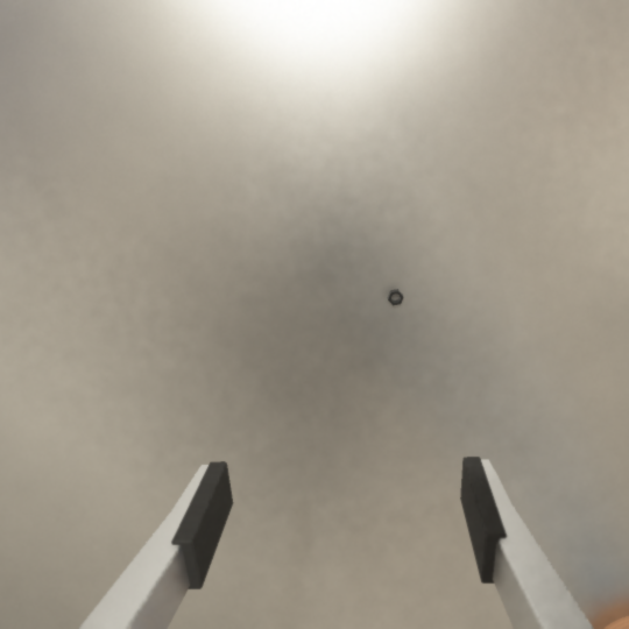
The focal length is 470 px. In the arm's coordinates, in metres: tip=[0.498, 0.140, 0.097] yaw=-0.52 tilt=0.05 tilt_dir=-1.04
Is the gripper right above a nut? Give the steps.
Nut: at (395, 292)
Going straight down, the gripper lands at: (347, 298)
Error right in the picture ≈ 0.033 m
Error up in the picture ≈ 0.005 m
Picture right, in the arm's axes = (cos(yaw), sin(yaw)) = (cos(-0.52), sin(-0.52)) = (0.868, -0.497)
Picture up, in the arm's axes = (-sin(yaw), cos(yaw)) = (0.497, 0.868)
Move = error right × picture right + error up × picture up = 0.033 × (0.868, -0.497) + 0.005 × (0.497, 0.868) = (0.031, -0.012) m
Target = tip + move = (0.498, 0.140) + (0.031, -0.012) = (0.529, 0.128) m
Length of the move = √(0.031² + (-0.012)²) = 0.033 m
Lined up (within 0.02 m)? 0.033 ≥ 0.02, so no
